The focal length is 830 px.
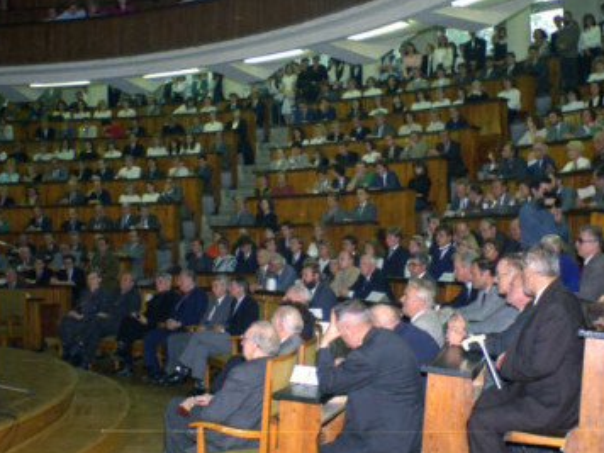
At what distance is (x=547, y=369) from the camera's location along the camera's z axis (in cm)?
366

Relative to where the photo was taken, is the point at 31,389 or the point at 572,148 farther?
the point at 572,148

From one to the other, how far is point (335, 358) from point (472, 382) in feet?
4.36

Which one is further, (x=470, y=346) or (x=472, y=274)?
(x=472, y=274)

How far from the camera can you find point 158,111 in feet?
49.2

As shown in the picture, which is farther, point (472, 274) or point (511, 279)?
point (472, 274)

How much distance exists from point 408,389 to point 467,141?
6894 mm

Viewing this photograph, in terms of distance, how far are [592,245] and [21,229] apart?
917cm

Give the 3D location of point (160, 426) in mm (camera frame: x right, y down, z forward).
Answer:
(-1063, 1503, 6275)

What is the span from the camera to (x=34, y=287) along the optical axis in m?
10.1

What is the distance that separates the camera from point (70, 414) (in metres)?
6.00

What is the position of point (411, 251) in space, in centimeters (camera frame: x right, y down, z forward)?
(107, 25, 803)

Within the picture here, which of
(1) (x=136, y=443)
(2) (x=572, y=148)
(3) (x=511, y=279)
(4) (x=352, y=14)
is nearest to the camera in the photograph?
(3) (x=511, y=279)

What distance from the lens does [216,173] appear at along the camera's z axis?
40.6 feet

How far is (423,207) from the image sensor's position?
9.74 m

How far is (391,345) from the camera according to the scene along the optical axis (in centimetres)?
395

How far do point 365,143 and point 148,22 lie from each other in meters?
4.15

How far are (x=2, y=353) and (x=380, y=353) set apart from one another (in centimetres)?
484

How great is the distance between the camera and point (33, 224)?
12006mm

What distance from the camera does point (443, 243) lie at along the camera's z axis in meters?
8.05

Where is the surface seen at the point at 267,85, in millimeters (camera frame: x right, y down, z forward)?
(-671, -2731, 15984)

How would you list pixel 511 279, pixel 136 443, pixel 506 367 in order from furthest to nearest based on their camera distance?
pixel 136 443 > pixel 511 279 > pixel 506 367

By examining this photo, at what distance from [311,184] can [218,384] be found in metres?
6.75
